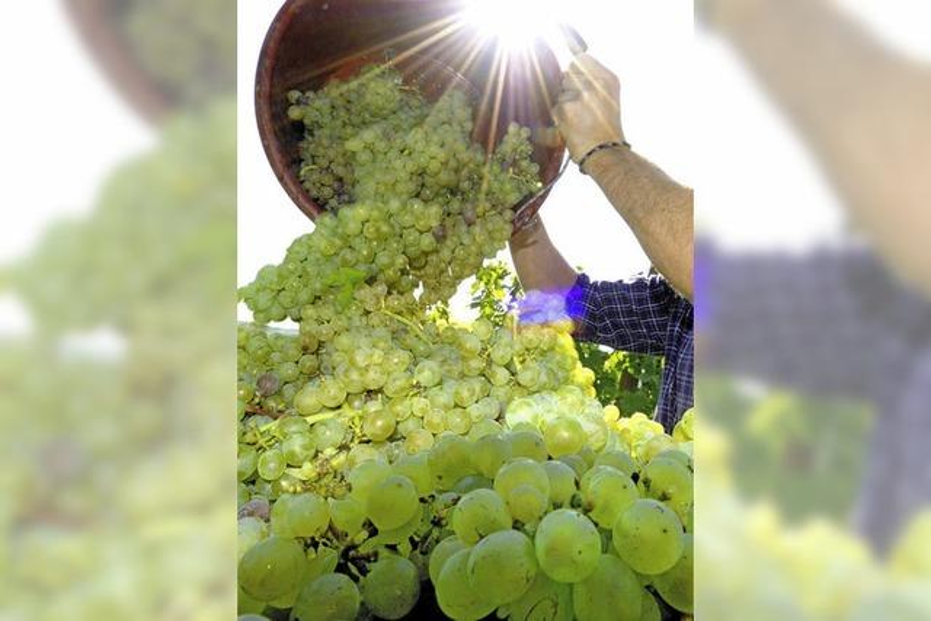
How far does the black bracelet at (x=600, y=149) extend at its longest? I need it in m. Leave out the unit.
0.063
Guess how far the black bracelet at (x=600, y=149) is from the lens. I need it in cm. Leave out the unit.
162.7
